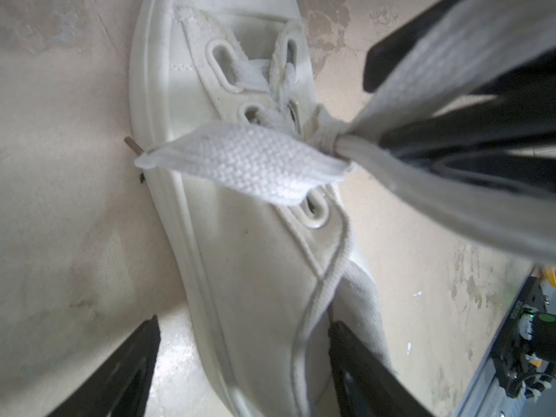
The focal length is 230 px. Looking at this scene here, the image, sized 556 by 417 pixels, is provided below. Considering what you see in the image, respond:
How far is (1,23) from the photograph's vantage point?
8.5cm

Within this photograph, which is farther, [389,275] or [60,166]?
[389,275]

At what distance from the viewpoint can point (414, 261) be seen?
0.271 m

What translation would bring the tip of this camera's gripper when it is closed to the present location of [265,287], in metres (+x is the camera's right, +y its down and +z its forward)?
(0.011, -0.023, -0.014)

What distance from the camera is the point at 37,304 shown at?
91mm

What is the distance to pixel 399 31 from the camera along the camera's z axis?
0.067 meters

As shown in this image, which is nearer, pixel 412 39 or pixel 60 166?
pixel 412 39

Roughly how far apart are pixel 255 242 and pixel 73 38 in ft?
0.433

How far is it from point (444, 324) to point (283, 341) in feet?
0.979

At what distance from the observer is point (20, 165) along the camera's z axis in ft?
0.288

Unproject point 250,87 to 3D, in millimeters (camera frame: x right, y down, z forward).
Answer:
(-12, -49, 98)

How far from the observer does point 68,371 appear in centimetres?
9.7

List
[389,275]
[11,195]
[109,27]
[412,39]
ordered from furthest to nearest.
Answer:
[389,275] > [109,27] > [11,195] > [412,39]

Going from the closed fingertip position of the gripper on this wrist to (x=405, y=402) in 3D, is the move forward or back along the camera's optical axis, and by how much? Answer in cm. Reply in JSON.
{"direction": "back", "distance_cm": 3.1}

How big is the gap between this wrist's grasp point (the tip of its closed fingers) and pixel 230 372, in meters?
0.019

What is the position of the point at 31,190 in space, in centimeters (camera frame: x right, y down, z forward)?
(-11.2, -0.8, 9.0)

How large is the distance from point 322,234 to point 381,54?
0.052m

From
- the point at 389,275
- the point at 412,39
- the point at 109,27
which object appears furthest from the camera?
the point at 389,275

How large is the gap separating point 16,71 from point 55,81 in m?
0.014

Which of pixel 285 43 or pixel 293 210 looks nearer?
pixel 293 210

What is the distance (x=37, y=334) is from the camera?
0.091m

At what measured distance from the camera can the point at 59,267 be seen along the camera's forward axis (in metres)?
0.096

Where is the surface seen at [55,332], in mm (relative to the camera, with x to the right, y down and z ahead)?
(-102, 54, 94)

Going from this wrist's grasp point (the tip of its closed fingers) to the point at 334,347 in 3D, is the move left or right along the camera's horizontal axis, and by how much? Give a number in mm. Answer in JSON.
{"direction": "right", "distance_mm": 36}

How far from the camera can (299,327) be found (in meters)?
0.076

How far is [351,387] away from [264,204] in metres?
0.066

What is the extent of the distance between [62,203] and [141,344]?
0.246 feet
